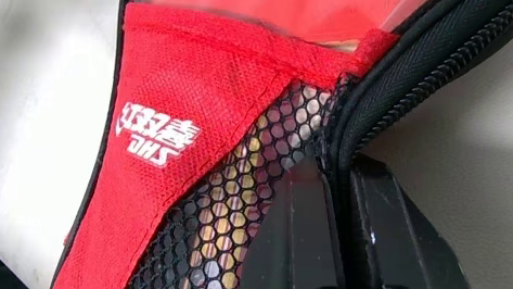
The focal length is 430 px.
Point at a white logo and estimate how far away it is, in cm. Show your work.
Location: (159, 136)
Edges: (147, 161), (161, 113)
Size in the image = √((161 − 147)² + (161 − 113)²) = 50 px
Physical size ≈ 1.4 cm
Distance from the camera = focal length × physical size / size in the image = 430 × 1.4 / 50 = 12.0 cm
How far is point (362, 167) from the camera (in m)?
0.082
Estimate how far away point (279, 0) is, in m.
0.131
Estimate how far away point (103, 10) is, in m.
0.223
